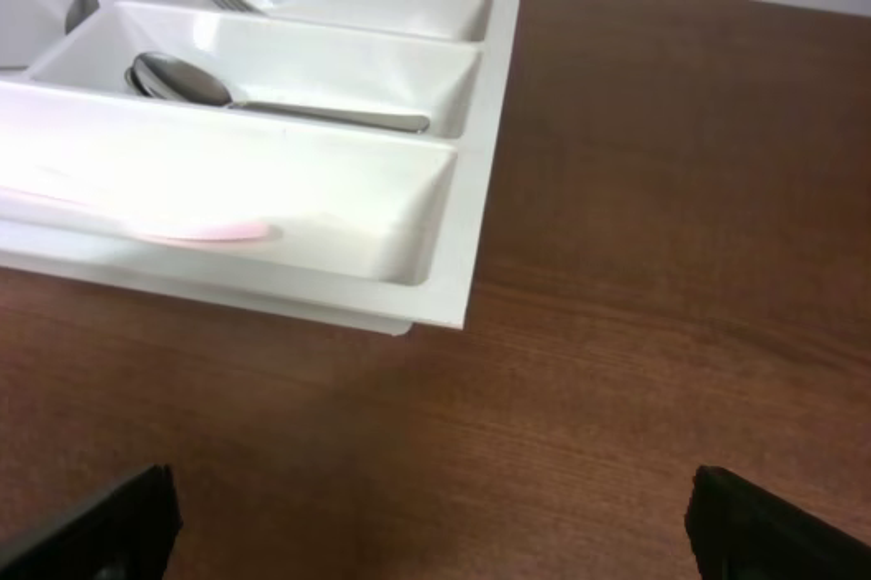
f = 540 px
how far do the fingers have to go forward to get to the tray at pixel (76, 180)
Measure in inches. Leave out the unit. 9.1
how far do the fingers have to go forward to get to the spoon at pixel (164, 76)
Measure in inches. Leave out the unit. 11.2
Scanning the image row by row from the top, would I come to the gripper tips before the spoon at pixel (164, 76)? no
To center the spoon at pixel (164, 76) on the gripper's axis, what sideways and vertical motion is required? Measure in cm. left by 16.5, up by 5.8
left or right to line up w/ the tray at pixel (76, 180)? left
